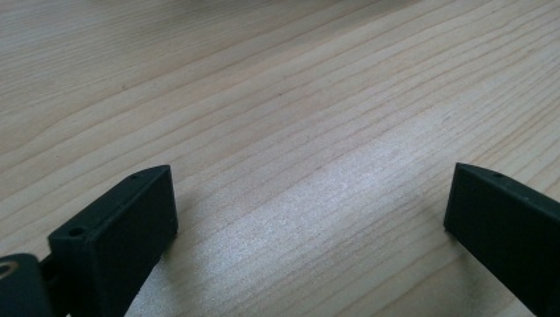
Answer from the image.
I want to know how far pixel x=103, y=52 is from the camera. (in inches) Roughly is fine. Approx. 6 inches.
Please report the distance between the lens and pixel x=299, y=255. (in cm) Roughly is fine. Approx. 10 centimeters.
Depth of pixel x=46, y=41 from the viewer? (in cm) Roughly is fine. Approx. 15 centimeters.
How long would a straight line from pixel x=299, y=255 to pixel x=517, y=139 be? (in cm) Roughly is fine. Approx. 11 centimeters.
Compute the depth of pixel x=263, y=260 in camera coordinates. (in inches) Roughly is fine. Approx. 4 inches.
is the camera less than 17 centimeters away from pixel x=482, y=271 Yes.
